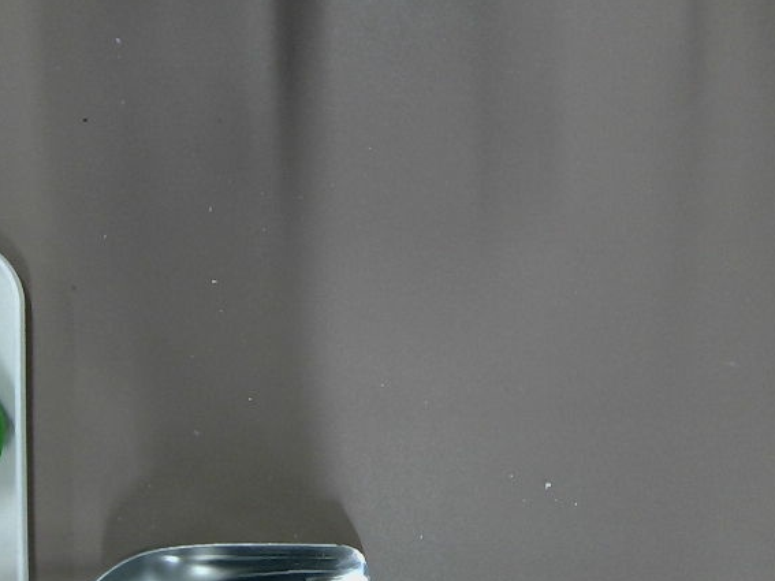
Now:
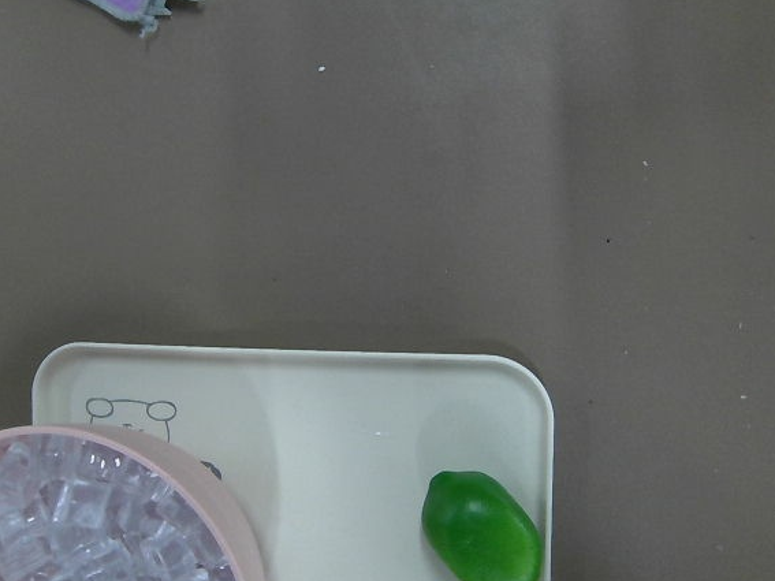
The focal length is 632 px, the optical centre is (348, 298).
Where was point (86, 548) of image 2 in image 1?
out of view
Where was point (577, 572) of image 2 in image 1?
[65, 460]
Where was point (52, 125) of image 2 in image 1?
out of view
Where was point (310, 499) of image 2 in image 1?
out of view
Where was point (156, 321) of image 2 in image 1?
out of view
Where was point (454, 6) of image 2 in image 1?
out of view
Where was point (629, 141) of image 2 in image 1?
[102, 16]
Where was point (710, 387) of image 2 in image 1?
[183, 271]
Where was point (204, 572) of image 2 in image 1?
out of view
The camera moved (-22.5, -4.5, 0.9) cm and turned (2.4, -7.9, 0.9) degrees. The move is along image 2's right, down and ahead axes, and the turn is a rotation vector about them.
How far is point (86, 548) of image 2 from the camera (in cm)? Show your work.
Same point in image 1: out of view, so can't triangulate
Depth ~ 32.1 cm
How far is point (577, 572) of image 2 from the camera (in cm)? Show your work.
Same point in image 1: (65, 460)
Lens distortion: small
Without the rotation = (65, 460) rotated by (-2.4, 7.9, -0.9) degrees = (164, 483)
Shift in x = 164 - 577 = -413 px
Pixels from centre = 164 - 348 = -184 px
Depth = (focal length * move right - pixels from centre * move ahead) / shift = (632 * (-22.5) - (-184) * 0.9) / (-413) = (-14220 - (-165.6)) / (-413) = -14054.4 / (-413) = 34.0 cm
